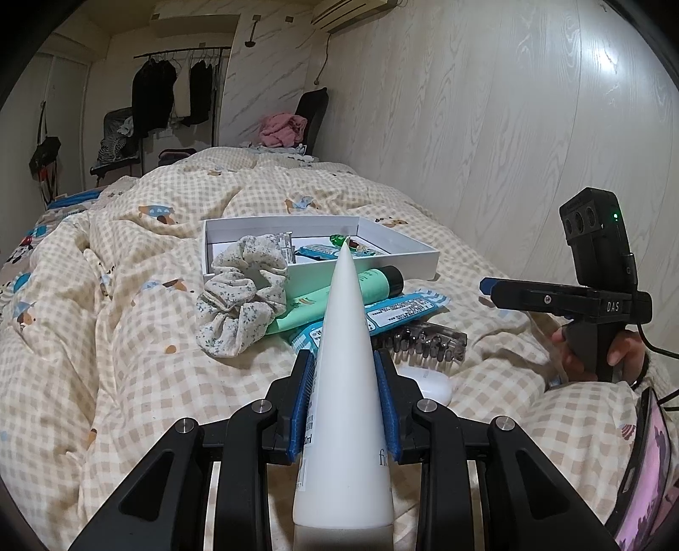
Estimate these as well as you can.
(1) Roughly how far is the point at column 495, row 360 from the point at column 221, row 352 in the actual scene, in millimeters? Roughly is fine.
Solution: Around 192 mm
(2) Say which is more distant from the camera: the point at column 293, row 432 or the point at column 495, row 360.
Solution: The point at column 495, row 360
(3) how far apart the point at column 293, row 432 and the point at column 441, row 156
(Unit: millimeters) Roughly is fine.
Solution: Around 951 mm
